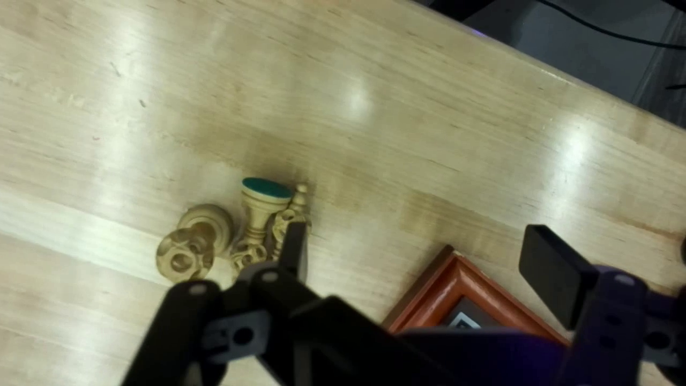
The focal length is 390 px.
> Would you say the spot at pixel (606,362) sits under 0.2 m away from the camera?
Yep.
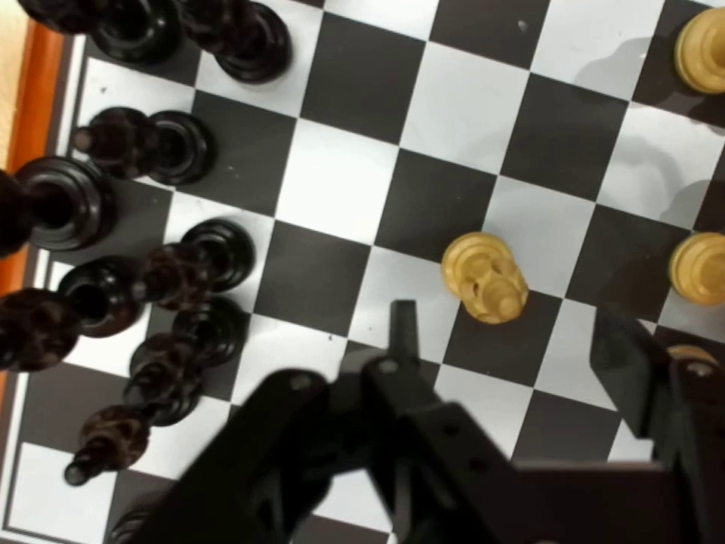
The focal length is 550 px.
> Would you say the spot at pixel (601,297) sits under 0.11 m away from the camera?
Nope.
